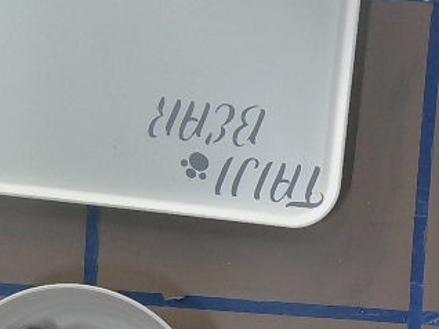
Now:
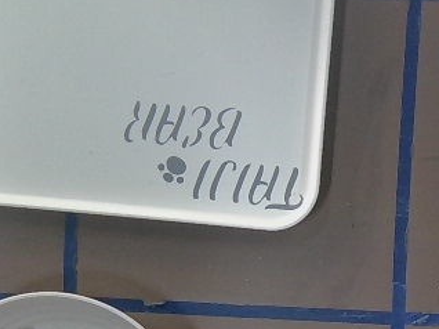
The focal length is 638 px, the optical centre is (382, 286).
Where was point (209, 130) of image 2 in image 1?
[232, 127]
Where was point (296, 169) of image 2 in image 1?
[317, 168]
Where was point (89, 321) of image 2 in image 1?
[109, 314]
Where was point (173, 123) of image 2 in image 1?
[197, 120]
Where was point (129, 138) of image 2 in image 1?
[153, 134]
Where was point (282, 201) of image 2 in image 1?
[303, 199]
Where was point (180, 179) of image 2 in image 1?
[202, 175]
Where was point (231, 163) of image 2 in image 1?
[253, 161]
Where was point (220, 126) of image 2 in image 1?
[243, 124]
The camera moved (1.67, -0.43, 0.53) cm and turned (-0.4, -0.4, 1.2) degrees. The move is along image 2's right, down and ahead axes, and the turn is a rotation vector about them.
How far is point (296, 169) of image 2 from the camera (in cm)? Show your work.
Match in image 1: (317, 168)
Lens distortion: small
With the camera's turn undone = (317, 168) rotated by (0.4, 0.4, -1.2) degrees = (319, 165)
Disparity in x = 319 - 296 = 23 px
Pixels from centre = 319 - 382 = -63 px
Depth = (focal length * move right - pixels from centre * move ahead) / disparity = (638 * 1.67 - (-63) * 0.53) / 23 = (1065.46 - (-33.39)) / 23 = 1098.85 / 23 = 47.8 cm
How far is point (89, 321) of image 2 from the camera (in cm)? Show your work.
Match in image 1: (109, 314)
Lens distortion: small
With the camera's turn undone = (109, 314) rotated by (0.4, 0.4, -1.2) degrees = (115, 315)
Disparity in x = 115 - 89 = 26 px
Pixels from centre = 115 - 382 = -267 px
Depth = (focal length * move right - pixels from centre * move ahead) / disparity = (638 * 1.67 - (-267) * 0.53) / 26 = (1065.46 - (-141.51)) / 26 = 1206.97 / 26 = 46.4 cm
